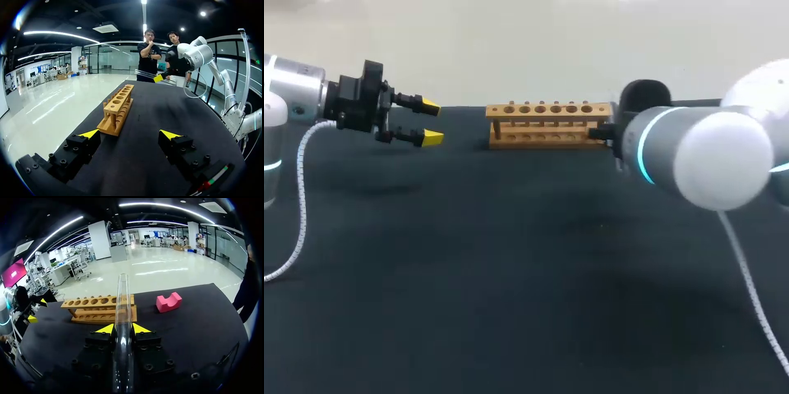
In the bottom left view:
In this image, the depth of pixel (101, 274) is roughly 2.8 m.
Relative to the camera, pixel (195, 264) sits at a depth of 2.6 m.
The depth at pixel (60, 283) is 2.9 m.
The distance between the lens and pixel (69, 261) is 2.8 m.
